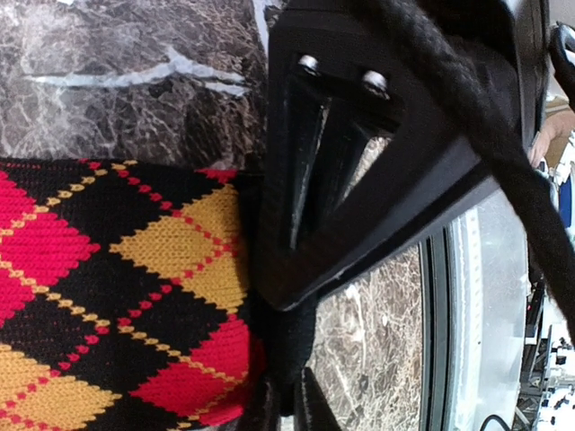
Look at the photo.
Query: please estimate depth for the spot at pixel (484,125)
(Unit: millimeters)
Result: The depth is 41 mm.
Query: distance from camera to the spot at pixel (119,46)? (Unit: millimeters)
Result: 75 mm, roughly.
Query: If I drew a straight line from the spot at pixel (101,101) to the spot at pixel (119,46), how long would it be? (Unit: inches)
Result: It's about 0.8 in.
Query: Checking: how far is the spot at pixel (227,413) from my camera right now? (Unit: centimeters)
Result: Maybe 7.9 cm.
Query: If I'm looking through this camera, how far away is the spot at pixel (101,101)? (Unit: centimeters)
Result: Roughly 7.2 cm from the viewpoint.
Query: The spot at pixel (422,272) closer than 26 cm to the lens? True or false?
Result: True.
